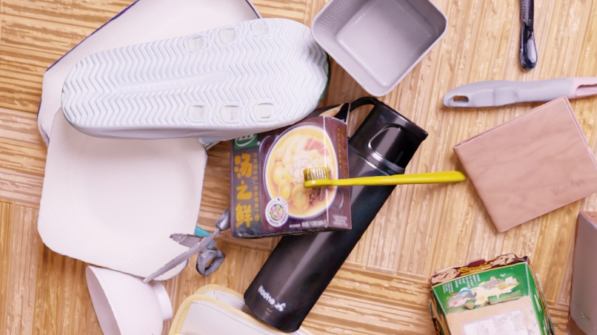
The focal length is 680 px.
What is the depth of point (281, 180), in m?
0.623
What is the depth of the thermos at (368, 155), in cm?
68.5
